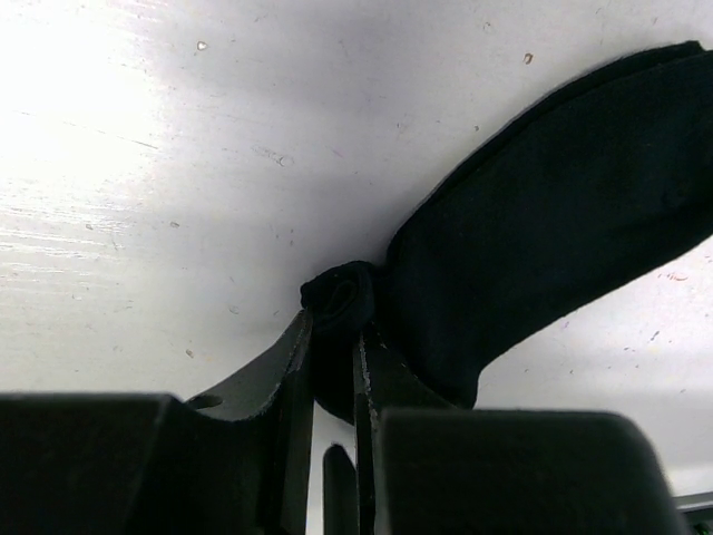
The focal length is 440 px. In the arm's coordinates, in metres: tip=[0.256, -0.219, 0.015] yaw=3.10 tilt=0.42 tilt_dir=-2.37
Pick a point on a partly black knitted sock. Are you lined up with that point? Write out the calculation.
Partly black knitted sock: pixel (591, 192)
Where the gripper would land: (337, 322)
Offset right in the image ~ 0.091 m
Offset up in the image ~ 0.038 m
Image right, in the arm's axes = (cos(yaw), sin(yaw)) = (cos(3.10), sin(3.10)) = (-0.999, 0.042)
Image up, in the arm's axes = (-sin(yaw), cos(yaw)) = (-0.042, -0.999)
Move = offset right * image right + offset up * image up = 0.091 * (-0.999, 0.042) + 0.038 * (-0.042, -0.999) = (-0.093, -0.034) m
New position = tip + move = (0.256, -0.219) + (-0.093, -0.034) = (0.163, -0.253) m
Distance to move = sqrt((-0.093)**2 + (-0.034)**2) = 0.099 m
Lined up (within 0.02 m)? 0.099 >= 0.02, so no
